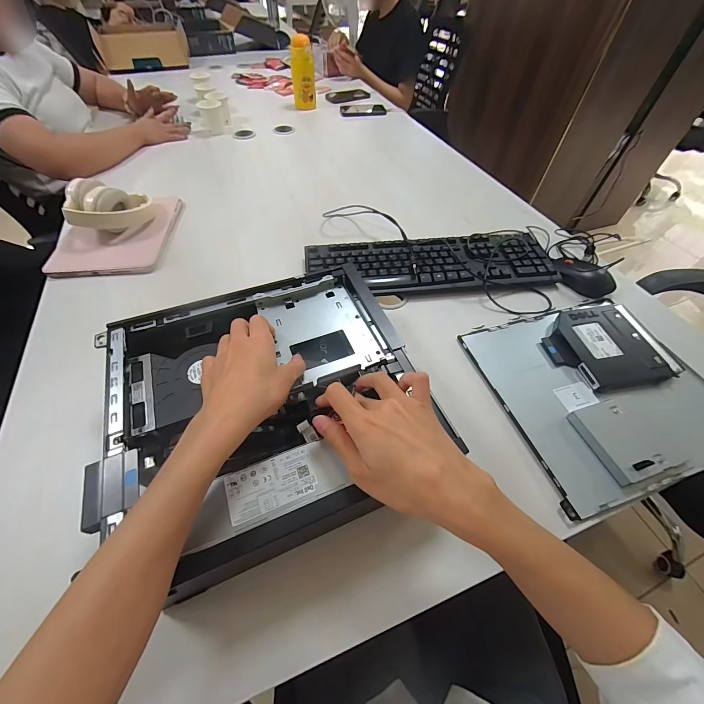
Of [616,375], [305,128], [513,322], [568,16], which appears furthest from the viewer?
[568,16]

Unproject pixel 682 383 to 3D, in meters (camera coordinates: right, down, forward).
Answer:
(0.459, 0.044, 0.434)

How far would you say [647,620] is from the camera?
0.23 m

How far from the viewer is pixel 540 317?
0.52 metres

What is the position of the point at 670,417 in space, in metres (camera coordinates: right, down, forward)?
(0.409, 0.085, 0.401)

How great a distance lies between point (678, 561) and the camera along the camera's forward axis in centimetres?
93.7

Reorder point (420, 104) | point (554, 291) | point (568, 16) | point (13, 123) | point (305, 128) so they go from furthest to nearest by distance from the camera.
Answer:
point (420, 104), point (568, 16), point (305, 128), point (13, 123), point (554, 291)

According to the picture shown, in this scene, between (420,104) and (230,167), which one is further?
(420,104)

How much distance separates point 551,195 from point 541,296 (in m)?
1.60

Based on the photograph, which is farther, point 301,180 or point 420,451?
point 301,180

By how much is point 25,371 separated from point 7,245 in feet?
0.95

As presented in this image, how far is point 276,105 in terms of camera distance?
1.11 m

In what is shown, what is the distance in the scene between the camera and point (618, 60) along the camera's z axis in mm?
1343

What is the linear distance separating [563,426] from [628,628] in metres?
0.22

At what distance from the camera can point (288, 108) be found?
1.09 metres

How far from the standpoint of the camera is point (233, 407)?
251 millimetres

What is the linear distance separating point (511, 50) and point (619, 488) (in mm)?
2096

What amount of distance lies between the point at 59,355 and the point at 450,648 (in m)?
0.75

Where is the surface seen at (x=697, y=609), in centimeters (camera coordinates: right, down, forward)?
(100.6, 75.0, 90.8)

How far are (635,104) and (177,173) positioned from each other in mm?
2149

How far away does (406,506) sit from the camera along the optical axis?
9.08 inches

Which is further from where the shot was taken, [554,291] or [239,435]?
[554,291]

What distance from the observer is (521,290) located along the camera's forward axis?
55.3 centimetres
